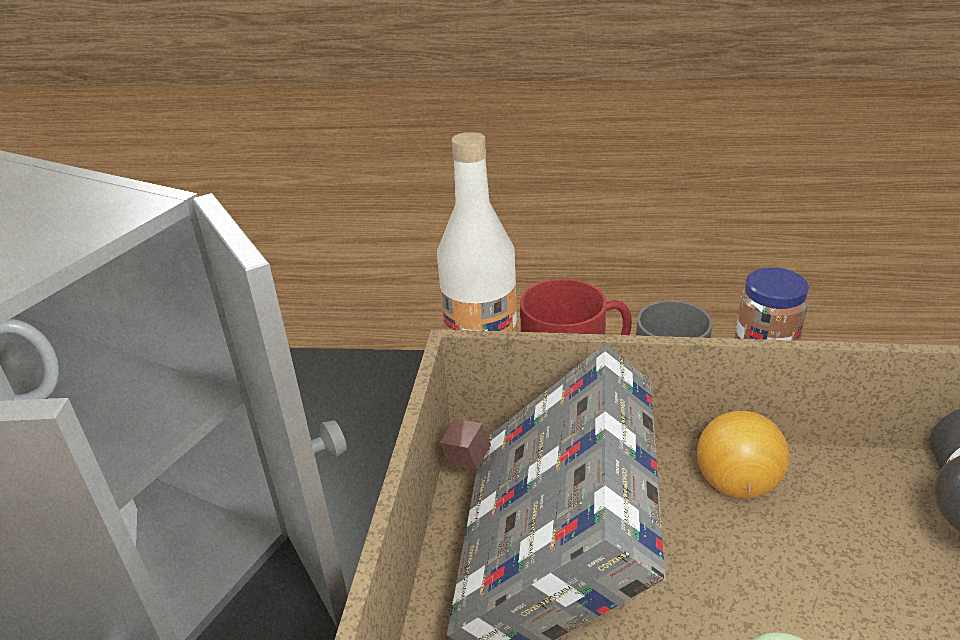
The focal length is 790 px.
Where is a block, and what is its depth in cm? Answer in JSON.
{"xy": [465, 444], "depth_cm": 70.3}
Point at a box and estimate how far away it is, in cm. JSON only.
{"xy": [563, 509], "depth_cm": 56.5}
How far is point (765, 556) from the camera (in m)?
0.676
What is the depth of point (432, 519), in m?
0.730
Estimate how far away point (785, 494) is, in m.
0.732
